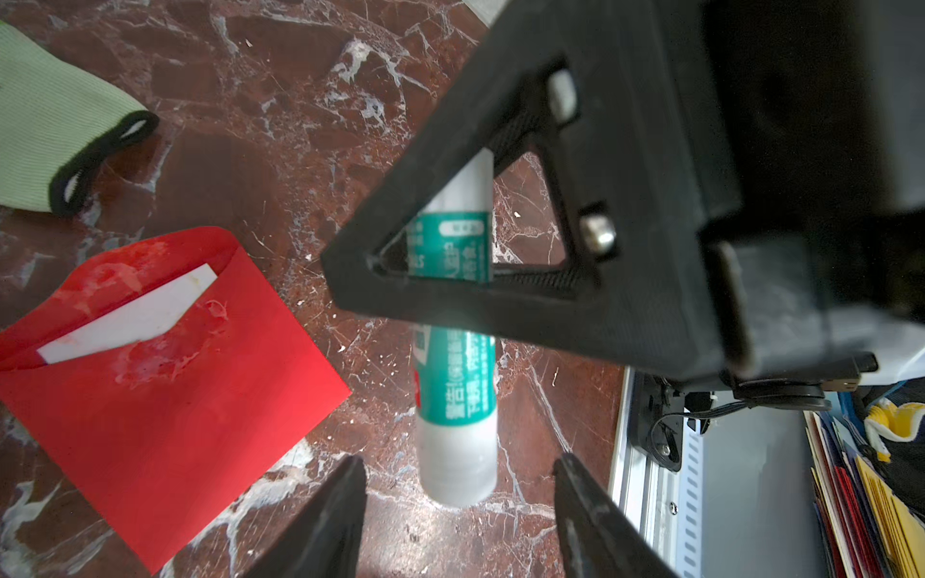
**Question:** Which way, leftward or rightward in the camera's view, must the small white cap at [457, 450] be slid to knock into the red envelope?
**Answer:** leftward

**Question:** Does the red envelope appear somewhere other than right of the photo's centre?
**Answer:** yes

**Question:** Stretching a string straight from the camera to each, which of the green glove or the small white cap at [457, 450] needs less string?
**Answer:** the small white cap

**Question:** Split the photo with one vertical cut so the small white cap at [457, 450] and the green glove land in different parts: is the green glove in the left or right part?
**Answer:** left

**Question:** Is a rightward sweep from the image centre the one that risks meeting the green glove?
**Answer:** no

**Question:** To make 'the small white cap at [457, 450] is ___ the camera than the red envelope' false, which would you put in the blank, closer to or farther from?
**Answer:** farther from

